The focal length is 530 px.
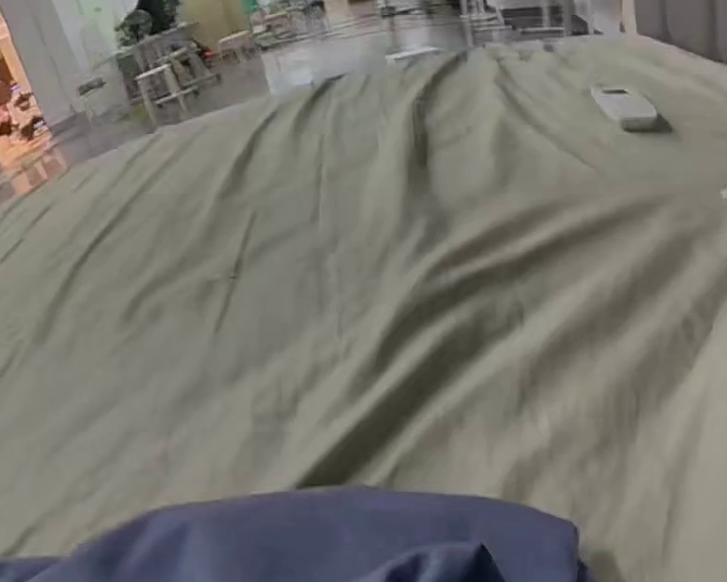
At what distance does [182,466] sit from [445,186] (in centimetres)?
29.8

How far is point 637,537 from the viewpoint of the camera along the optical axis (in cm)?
15.5

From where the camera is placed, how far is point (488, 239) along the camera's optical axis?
1.132 ft

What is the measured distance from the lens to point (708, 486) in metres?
0.16

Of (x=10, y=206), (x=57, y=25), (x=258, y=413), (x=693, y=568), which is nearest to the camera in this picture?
(x=693, y=568)

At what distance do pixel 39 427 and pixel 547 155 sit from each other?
0.45m

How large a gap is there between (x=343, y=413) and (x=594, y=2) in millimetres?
4026

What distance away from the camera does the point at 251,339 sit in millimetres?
313

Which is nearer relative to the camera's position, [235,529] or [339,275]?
[235,529]

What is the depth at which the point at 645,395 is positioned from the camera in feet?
0.69

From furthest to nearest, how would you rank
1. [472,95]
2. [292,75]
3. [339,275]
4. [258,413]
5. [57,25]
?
[57,25], [292,75], [472,95], [339,275], [258,413]

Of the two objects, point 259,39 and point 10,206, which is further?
point 259,39

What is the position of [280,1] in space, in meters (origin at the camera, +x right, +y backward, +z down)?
(-1.044, -6.214, -3.746)

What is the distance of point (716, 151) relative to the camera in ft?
1.37

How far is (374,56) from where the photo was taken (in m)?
4.26

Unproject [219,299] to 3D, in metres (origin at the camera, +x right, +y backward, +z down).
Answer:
(-0.100, -0.364, 0.003)

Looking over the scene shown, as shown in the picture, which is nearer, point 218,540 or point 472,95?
point 218,540

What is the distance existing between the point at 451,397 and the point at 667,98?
21.56 inches

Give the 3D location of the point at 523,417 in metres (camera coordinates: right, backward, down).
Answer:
(0.069, -0.215, 0.052)

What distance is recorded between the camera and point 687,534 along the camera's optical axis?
0.484 ft

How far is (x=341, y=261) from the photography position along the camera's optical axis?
365mm

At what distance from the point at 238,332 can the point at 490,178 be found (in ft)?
0.79

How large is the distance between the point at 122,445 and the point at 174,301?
140mm
